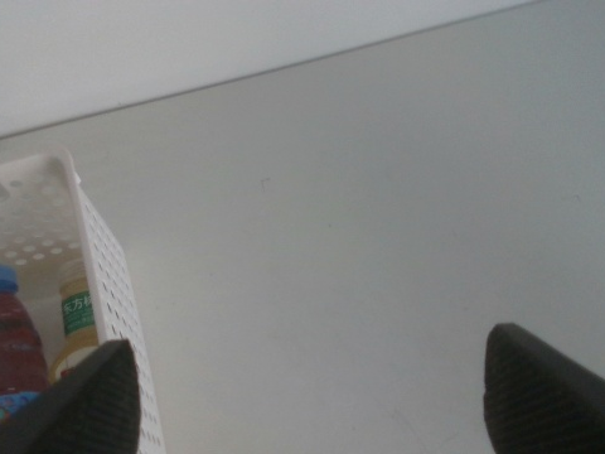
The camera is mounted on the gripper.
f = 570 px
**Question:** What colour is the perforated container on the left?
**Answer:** It is white.

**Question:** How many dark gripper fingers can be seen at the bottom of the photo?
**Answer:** There are two.

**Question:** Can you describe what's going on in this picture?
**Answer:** A plain, pale surface fills most of the view, with a lighter strip running along the top. On the left, a container with holes in its sides holds some bottles. Two dark, blurry gripper fingers poke in at the lower corners.

**Question:** I'd like to know the distance between the yellow tea bottle @ (78, 320) and pixel (185, 395). (in m)
**Answer:** Approximately 0.100 metres.

